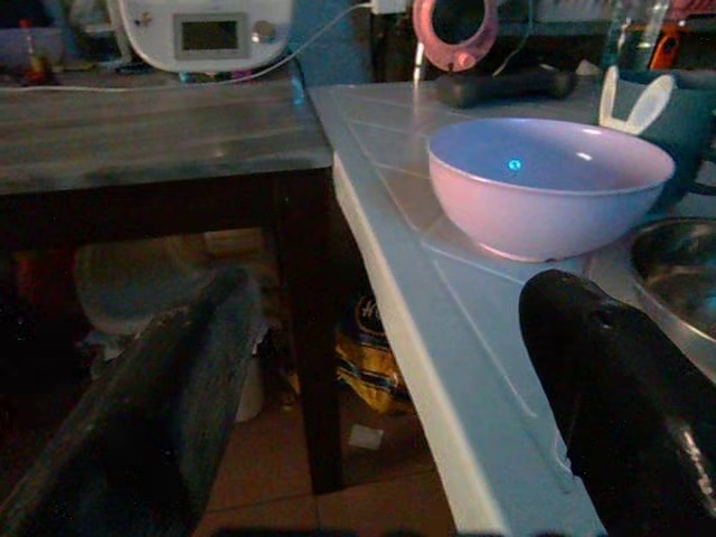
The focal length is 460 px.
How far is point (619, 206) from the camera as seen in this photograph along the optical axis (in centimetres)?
22.0

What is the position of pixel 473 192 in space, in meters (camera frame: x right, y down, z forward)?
(0.058, -0.041, 0.240)

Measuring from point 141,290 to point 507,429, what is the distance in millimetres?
864

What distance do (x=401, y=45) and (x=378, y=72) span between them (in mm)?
94

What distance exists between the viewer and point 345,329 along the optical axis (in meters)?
0.928

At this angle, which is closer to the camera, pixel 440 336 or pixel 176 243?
pixel 440 336

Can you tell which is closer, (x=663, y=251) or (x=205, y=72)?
(x=663, y=251)

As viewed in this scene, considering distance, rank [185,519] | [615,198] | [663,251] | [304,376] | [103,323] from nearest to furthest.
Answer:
1. [185,519]
2. [615,198]
3. [663,251]
4. [304,376]
5. [103,323]

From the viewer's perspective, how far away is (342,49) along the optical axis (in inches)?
35.76

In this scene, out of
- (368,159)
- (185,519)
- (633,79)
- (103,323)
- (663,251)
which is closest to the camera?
(185,519)

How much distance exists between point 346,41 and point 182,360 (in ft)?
3.145

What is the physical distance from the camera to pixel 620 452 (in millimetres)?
66

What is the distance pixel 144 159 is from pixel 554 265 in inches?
15.01

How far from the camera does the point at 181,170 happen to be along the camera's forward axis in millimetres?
429

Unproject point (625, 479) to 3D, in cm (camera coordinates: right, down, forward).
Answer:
(3.8, 3.0, 6.5)

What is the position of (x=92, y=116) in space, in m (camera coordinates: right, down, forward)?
(-0.337, -0.191, 0.561)

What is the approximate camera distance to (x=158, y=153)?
1.476 ft

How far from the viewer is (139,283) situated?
90.2 cm

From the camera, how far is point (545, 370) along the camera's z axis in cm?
9.0

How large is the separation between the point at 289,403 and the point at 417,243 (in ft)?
2.584

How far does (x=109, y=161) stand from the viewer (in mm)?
432

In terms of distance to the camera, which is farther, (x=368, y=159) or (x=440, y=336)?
(x=368, y=159)

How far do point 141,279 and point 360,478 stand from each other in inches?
23.16
